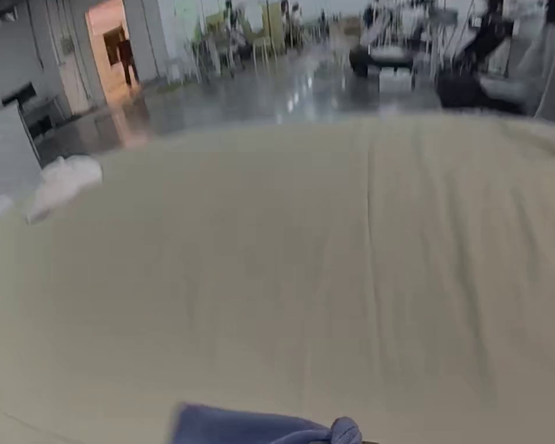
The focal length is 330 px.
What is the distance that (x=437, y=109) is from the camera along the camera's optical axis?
7.860 feet

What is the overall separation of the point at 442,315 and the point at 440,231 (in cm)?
13.0

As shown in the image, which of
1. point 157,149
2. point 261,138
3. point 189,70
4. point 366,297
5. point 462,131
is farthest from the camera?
point 189,70

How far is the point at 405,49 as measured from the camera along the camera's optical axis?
3.333 meters

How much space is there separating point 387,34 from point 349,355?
3990 millimetres

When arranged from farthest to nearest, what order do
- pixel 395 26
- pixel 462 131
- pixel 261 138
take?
1. pixel 395 26
2. pixel 261 138
3. pixel 462 131

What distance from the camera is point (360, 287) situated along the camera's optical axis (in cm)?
31.1

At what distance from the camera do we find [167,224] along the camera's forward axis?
1.620ft

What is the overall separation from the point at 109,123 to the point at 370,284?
17.795 feet

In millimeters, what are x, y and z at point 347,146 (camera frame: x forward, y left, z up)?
(615, -126, 146)

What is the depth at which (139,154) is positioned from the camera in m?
0.869

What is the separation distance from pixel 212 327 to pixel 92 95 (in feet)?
25.200

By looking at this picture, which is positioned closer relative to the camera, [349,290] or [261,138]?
[349,290]

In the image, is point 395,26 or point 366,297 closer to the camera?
point 366,297

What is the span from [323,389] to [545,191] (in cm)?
45.9

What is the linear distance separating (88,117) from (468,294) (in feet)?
23.712

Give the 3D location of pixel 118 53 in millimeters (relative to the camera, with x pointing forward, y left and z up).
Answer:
(5982, 3362, 3567)

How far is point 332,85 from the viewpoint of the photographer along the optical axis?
139.64 inches

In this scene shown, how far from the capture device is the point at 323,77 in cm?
404.2

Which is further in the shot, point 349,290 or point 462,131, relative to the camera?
point 462,131

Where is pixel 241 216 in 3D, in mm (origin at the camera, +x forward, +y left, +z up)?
(466, 51, 9)

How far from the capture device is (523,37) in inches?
99.06

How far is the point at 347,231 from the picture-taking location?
15.36 inches
